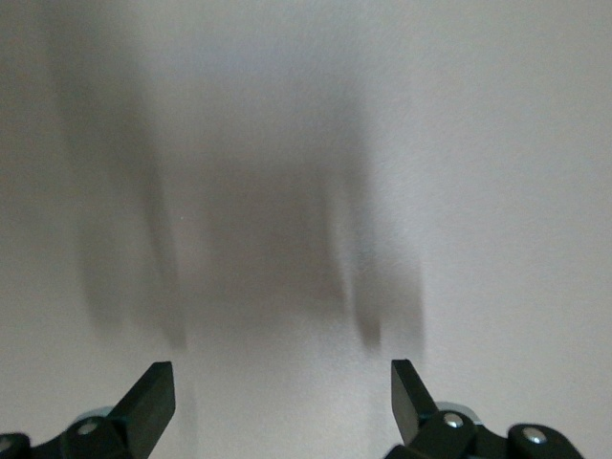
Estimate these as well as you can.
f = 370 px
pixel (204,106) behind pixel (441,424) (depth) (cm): 5.8
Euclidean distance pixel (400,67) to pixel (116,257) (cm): 15.3
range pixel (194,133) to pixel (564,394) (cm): 21.4
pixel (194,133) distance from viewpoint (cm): 16.2
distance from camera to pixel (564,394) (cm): 17.8
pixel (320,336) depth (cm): 17.3
